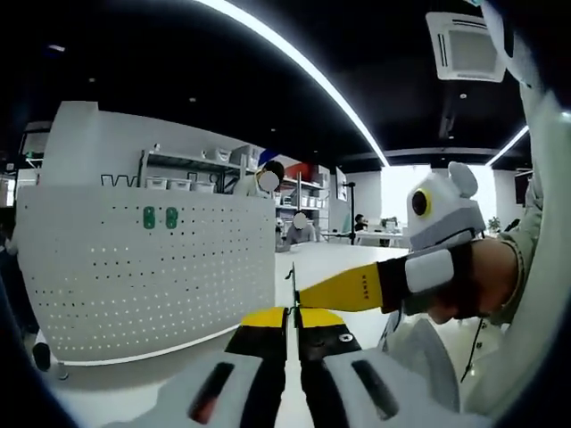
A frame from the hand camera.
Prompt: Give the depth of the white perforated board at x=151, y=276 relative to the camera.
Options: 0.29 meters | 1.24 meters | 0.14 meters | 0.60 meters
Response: 0.29 meters

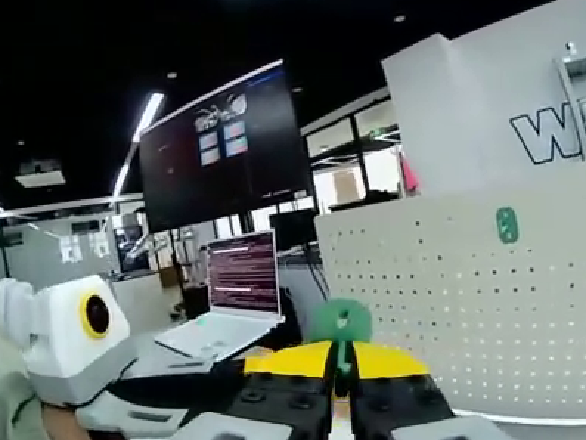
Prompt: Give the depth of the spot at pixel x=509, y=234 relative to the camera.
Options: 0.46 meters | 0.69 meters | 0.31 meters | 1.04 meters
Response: 0.31 meters

